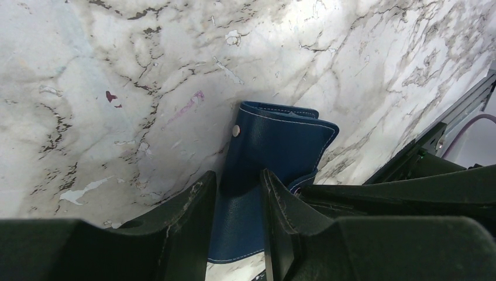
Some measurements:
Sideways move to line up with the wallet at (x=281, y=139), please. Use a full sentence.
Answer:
Measured left/right from the fingertips, the wallet at (x=281, y=139) sits 25mm right.
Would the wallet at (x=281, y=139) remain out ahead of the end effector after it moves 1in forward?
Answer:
nope
